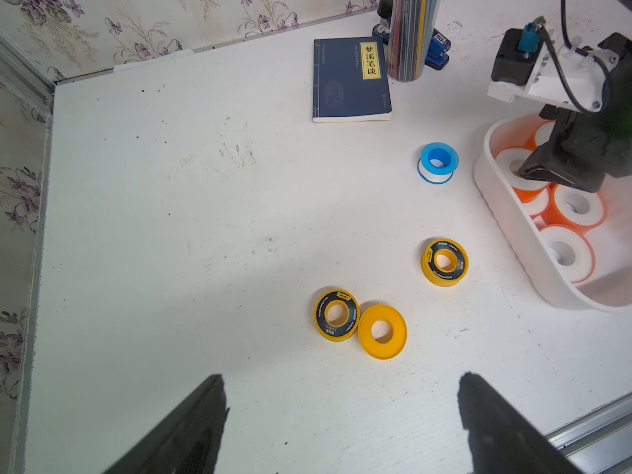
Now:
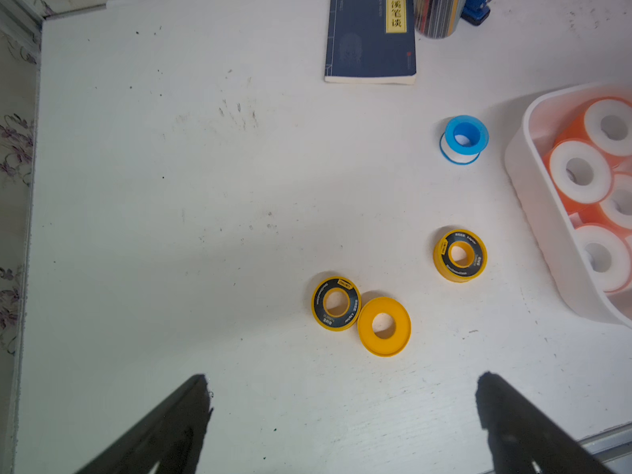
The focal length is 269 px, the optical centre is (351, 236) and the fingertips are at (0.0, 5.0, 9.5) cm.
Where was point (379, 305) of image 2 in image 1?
[376, 313]
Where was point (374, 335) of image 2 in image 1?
[374, 341]
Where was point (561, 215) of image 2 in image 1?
[526, 219]
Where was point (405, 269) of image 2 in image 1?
[397, 278]
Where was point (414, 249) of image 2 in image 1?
[403, 260]
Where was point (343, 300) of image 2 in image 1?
[343, 311]
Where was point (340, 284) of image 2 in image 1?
[339, 296]
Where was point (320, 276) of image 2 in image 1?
[321, 291]
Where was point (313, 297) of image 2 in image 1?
[315, 311]
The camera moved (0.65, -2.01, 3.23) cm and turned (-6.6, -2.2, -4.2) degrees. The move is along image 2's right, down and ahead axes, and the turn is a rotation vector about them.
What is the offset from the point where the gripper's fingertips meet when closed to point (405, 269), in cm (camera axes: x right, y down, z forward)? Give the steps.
In image 1: (397, 278)
Lens distortion: small
Corrected for the turn = (397, 278) rotated by (6.6, 2.2, 4.2) degrees = (405, 250)
Disparity in y = 250 - 269 = -19 px
Pixels from centre = 250 - 236 = 14 px
Depth = (focal length * move down - pixels from centre * move ahead) / disparity = (269 * (-2.01) - 14 * 3.23) / (-19) = (-540.69 - 45.22) / (-19) = -585.91 / (-19) = 30.8 cm
Right of the camera: about 6.1 cm
Down from the camera: about 3.5 cm
Offset = (right, down, depth) - fingertips = (6.1, 3.5, 30.8) - (0.0, 5.0, 9.5) = (6.1, -1.5, 21.3) cm
Between the fingers? no
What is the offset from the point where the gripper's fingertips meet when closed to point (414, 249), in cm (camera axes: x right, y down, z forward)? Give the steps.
In image 1: (403, 260)
Lens distortion: small, but non-square pixels can throw off triangulation
Estimated depth: about 32.0 cm
Right of the camera = (x - centre x) * depth / focal length = (414 - 351) * 32.0 / 269 = 7.5 cm
Down from the camera = (y - centre y) * depth / focal length = (249 - 236) * 32.0 / 269 = 1.5 cm
Offset = (right, down, depth) - fingertips = (7.5, 1.5, 32.0) - (0.0, 5.0, 9.5) = (7.5, -3.5, 22.5) cm
Between the fingers? no
